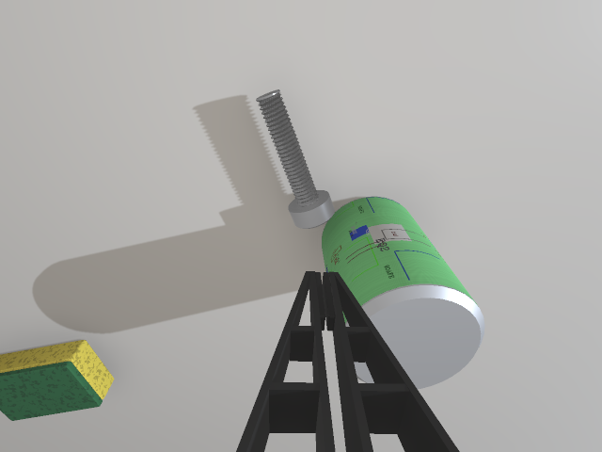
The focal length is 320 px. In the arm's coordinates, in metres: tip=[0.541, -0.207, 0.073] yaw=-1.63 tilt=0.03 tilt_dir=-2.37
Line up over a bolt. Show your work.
Bolt: at (294, 165)
Going straight down, the gripper lands at: (304, 162)
Offset right in the image: about -0.007 m
Offset up in the image: about 0.000 m
Image right, in the arm's axes = (cos(yaw), sin(yaw)) = (cos(-1.63), sin(-1.63)) = (-0.059, -0.998)
Image up, in the arm's axes = (-sin(yaw), cos(yaw)) = (0.998, -0.059)
Move = offset right * image right + offset up * image up = -0.007 * (-0.059, -0.998) + 0.000 * (0.998, -0.059) = (0.000, 0.007) m
Goal = tip + move = (0.541, -0.207) + (0.000, 0.007) = (0.541, -0.200) m
Length of the move = sqrt(0.000^2 + 0.007^2) = 0.007 m
Lined up before the move (within 0.02 m)? 0.007 < 0.02, so yes
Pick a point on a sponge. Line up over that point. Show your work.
Sponge: at (52, 380)
Going straight down, the gripper lands at: (304, 162)
Offset right in the image: about -0.213 m
Offset up in the image: about -0.197 m
Image right, in the arm's axes = (cos(yaw), sin(yaw)) = (cos(-1.63), sin(-1.63)) = (-0.059, -0.998)
Image up, in the arm's axes = (-sin(yaw), cos(yaw)) = (0.998, -0.059)
Move = offset right * image right + offset up * image up = -0.213 * (-0.059, -0.998) + (-0.197) * (0.998, -0.059) = (-0.184, 0.224) m
Goal = tip + move = (0.541, -0.207) + (-0.184, 0.224) = (0.357, 0.017) m
Length of the move = sqrt((-0.184)^2 + 0.224^2) = 0.290 m
Lined up before the move (within 0.02 m)? 0.290 >= 0.02, so no
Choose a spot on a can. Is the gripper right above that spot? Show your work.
Can: at (403, 289)
Going straight down, the gripper lands at: (304, 162)
Offset right in the image: about 0.043 m
Offset up in the image: about -0.031 m
Image right, in the arm's axes = (cos(yaw), sin(yaw)) = (cos(-1.63), sin(-1.63)) = (-0.059, -0.998)
Image up, in the arm's axes = (-sin(yaw), cos(yaw)) = (0.998, -0.059)
Move = offset right * image right + offset up * image up = 0.043 * (-0.059, -0.998) + (-0.031) * (0.998, -0.059) = (-0.033, -0.041) m
Goal = tip + move = (0.541, -0.207) + (-0.033, -0.041) = (0.508, -0.248) m
Length of the move = sqrt((-0.033)^2 + (-0.041)^2) = 0.053 m
Lined up (within 0.02 m)? 0.053 >= 0.02, so no
